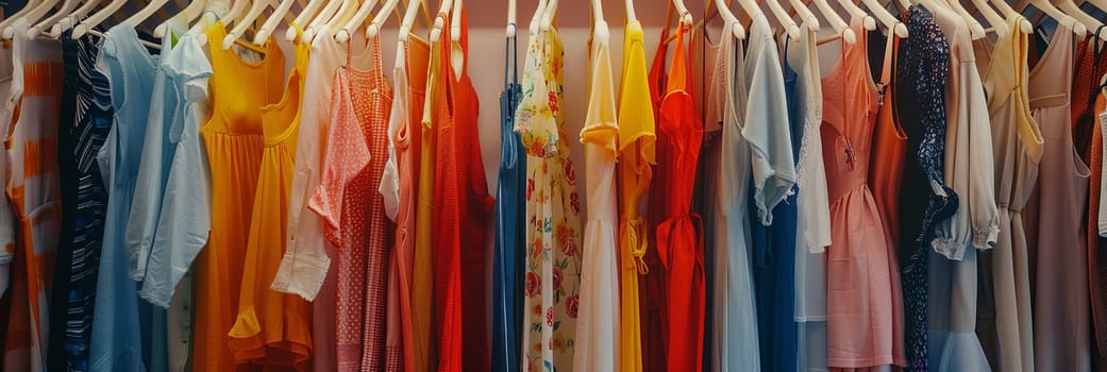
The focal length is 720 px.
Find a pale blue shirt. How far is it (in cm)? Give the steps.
Position in the image: (172, 173)
Opposite edges: (160, 306), (186, 24)
Size in pixels = √((186 - 160)² + (306 - 24)²) = 283 px
Actual size ≈ 63.0 cm
Distance from the camera = focal length × actual size / size in pixels = 720 × 63.0 / 283 = 160.3 cm
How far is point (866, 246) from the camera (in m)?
1.65
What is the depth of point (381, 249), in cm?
164.3
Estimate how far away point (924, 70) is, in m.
1.63
